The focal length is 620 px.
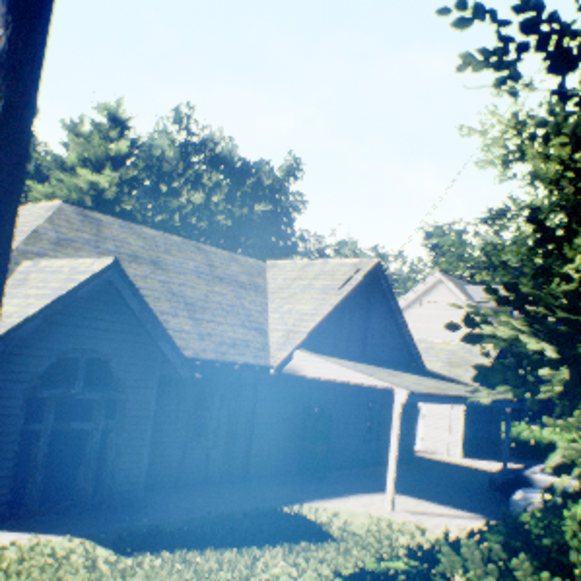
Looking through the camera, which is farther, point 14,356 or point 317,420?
point 317,420

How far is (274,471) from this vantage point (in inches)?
780

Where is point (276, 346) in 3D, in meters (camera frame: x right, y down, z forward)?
(-0.49, 1.82, 20.05)

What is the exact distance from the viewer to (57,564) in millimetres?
9963

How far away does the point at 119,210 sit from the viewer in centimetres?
5210

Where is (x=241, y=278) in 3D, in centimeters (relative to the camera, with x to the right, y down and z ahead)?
(-190, -44, 2357)

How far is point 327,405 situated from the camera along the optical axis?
72.2ft

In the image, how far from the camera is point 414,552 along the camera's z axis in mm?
7076

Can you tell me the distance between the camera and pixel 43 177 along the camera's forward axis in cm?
6768

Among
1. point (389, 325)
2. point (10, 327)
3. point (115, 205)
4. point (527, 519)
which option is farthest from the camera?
point (115, 205)

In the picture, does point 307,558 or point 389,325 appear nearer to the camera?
point 307,558

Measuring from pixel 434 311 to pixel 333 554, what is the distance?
40.6 metres

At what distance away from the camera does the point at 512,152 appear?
23290 mm

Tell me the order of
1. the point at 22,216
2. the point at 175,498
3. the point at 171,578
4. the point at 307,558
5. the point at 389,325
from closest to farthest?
the point at 171,578
the point at 307,558
the point at 175,498
the point at 22,216
the point at 389,325

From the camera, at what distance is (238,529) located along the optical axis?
13129 mm

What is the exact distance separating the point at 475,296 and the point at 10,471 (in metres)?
44.3

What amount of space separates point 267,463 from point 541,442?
22.2 metres

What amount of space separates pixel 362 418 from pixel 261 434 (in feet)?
19.1

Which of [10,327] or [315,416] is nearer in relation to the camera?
[10,327]

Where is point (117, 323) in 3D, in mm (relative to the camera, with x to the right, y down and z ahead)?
(-3875, 740, 13649)

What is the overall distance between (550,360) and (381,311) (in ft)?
70.0

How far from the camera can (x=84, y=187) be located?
171 ft

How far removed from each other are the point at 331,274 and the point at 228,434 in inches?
318
